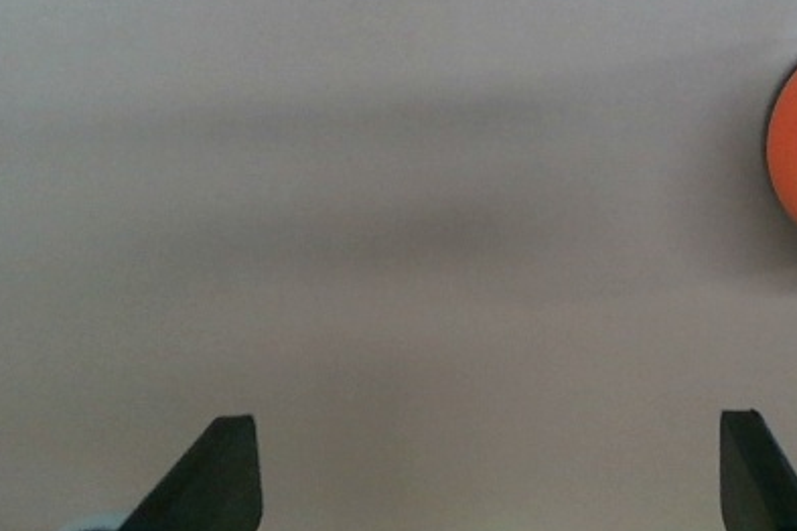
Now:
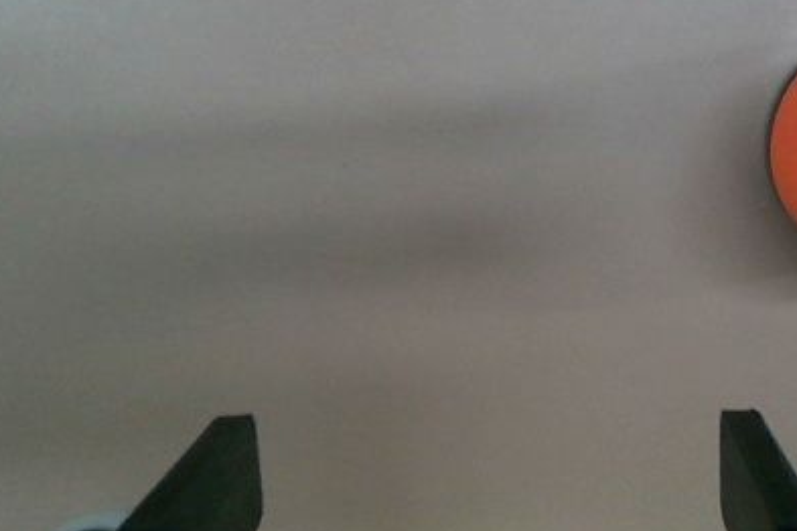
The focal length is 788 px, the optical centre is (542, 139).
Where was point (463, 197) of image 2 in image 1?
[466, 191]
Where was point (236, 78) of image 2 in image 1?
[244, 73]
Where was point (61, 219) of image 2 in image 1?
[72, 211]
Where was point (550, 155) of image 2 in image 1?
[552, 150]
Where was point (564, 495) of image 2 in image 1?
[564, 482]
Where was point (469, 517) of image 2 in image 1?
[471, 503]
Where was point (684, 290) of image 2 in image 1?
[682, 283]
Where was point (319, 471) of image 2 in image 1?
[324, 457]
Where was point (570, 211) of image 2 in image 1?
[571, 205]
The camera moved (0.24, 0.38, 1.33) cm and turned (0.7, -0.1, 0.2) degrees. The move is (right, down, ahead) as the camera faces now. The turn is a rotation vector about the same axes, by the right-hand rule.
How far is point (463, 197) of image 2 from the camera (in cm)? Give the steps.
Same point in image 1: (466, 191)
Lens distortion: small
Without the rotation = (466, 191) rotated by (-0.7, 0.1, -0.2) degrees = (468, 201)
Disparity in x = 468 − 463 = 5 px, too small to triangulate
Depth by eye ≈ 63.1 cm
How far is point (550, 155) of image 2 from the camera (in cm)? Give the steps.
Same point in image 1: (552, 150)
Lens distortion: small
Without the rotation = (552, 150) rotated by (-0.7, 0.1, -0.2) degrees = (553, 160)
Disparity in y = 160 − 155 = 5 px, too small to triangulate
Depth by eye ≈ 62.2 cm
